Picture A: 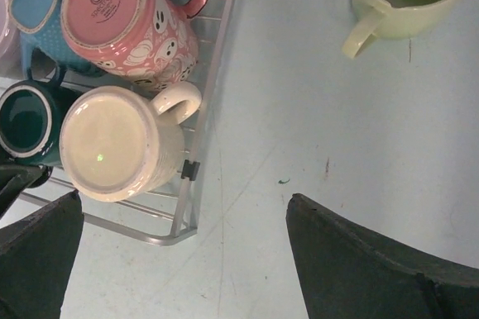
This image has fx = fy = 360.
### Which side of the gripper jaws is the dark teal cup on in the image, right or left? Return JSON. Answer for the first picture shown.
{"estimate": "left"}

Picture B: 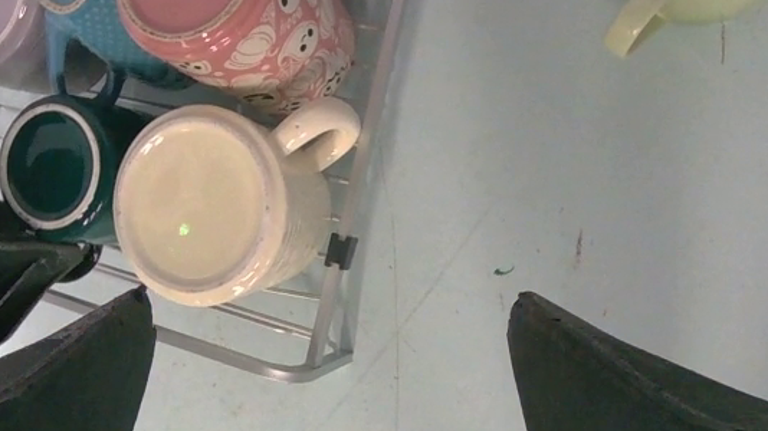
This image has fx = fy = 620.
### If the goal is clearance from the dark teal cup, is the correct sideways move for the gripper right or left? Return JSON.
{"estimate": "right"}

